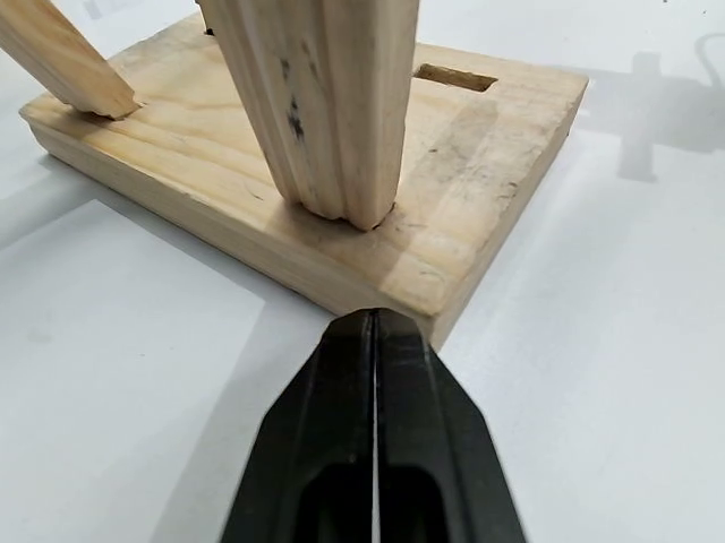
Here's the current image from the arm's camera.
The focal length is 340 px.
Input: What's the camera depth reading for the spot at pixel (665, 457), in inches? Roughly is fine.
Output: 3 in.
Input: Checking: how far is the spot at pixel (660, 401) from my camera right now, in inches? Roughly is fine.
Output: 4 in.
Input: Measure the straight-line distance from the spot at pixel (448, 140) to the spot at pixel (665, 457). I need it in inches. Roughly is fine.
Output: 4 in.
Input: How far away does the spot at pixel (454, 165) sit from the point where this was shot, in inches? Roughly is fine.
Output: 4 in.
